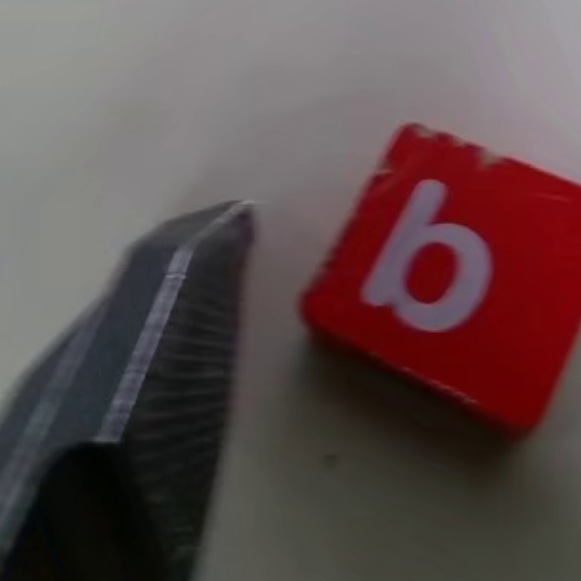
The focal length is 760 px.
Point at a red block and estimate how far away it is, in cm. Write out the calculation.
Location: (457, 276)
Endpoints: (354, 212), (580, 324)
Span in pixels = √((580 - 354)² + (324 - 212)²) = 252 px
Real span ≈ 2.9 cm
Distance = focal length × real span / span in pixels = 760 × 2.9 / 252 = 8.7 cm
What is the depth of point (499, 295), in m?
0.086
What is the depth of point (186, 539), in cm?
7.0
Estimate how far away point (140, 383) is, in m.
0.062
